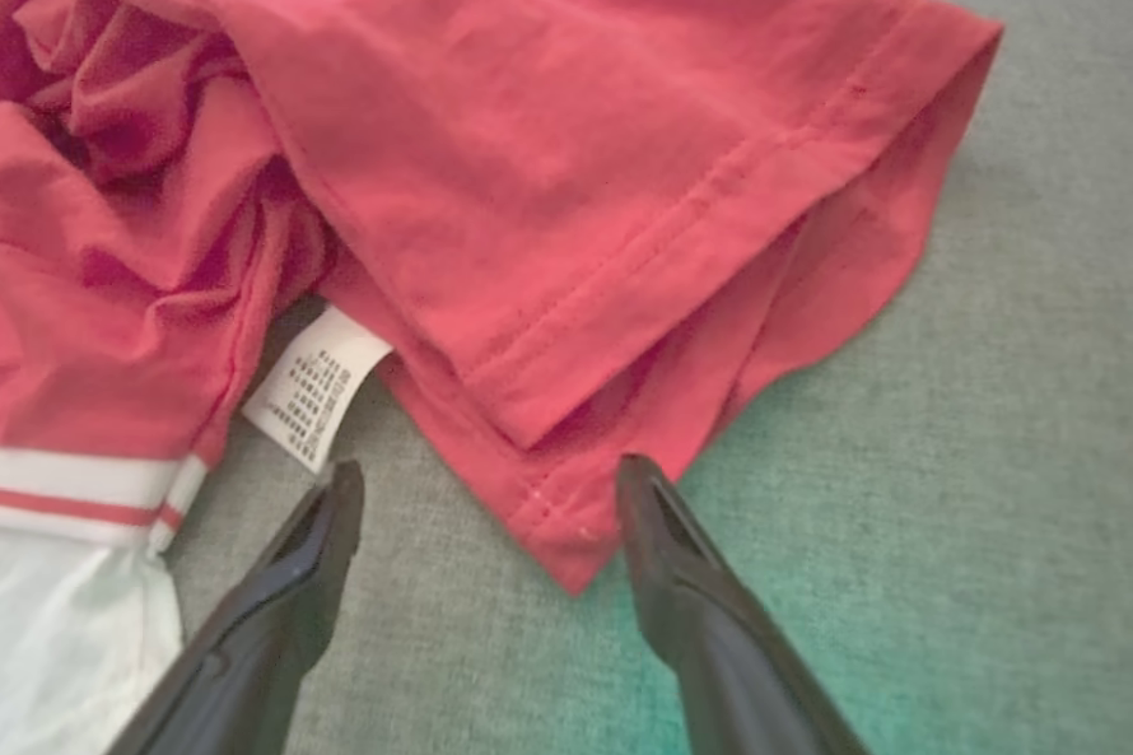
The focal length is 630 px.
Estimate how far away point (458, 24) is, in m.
0.117
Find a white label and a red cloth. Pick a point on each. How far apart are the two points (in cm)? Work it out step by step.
White label: at (301, 400), depth ≈ 13.7 cm
Red cloth: at (565, 136), depth ≈ 11.8 cm
Gap across the image ≈ 7.4 cm
Depth gap = 13.7 - 11.8 = 1.9 cm
Straight-line distance = √(gap across the image² + depth gap²) = √(7.4² + 1.9²) = 7.6 cm
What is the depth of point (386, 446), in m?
0.132
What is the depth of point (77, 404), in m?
0.125
